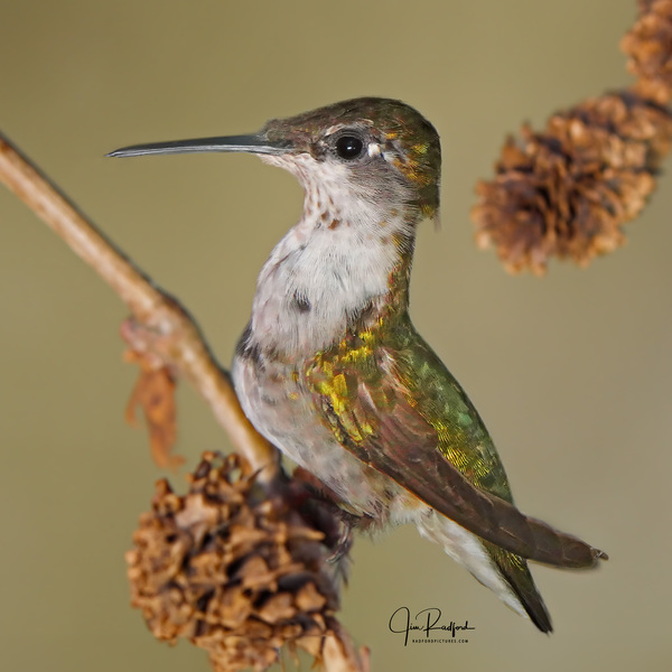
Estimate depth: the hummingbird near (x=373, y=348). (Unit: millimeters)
127 millimetres.

